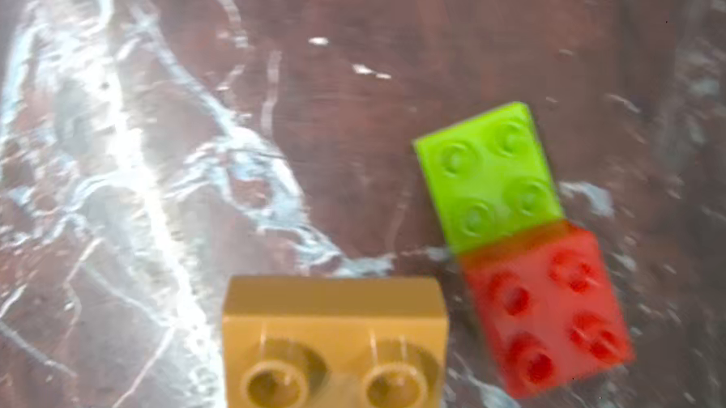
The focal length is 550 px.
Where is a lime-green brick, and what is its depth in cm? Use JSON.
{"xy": [481, 158], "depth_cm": 15.3}
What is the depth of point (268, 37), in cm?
16.5
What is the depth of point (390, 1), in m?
0.163
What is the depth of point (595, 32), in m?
0.161
